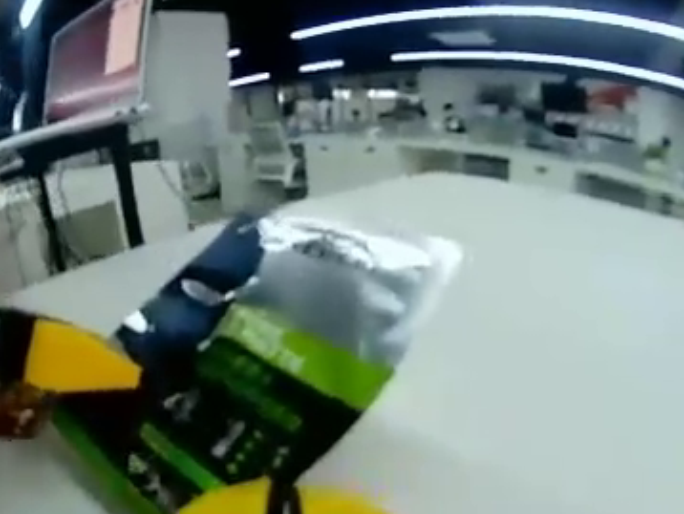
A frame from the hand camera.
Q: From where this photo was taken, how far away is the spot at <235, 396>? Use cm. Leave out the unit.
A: 13.5
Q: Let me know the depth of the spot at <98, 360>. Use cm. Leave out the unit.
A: 13.3
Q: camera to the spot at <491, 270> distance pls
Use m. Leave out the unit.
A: 0.362
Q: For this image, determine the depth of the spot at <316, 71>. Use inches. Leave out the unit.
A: 207.0
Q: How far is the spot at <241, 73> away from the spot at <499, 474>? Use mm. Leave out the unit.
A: 6079
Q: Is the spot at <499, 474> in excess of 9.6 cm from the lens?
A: yes
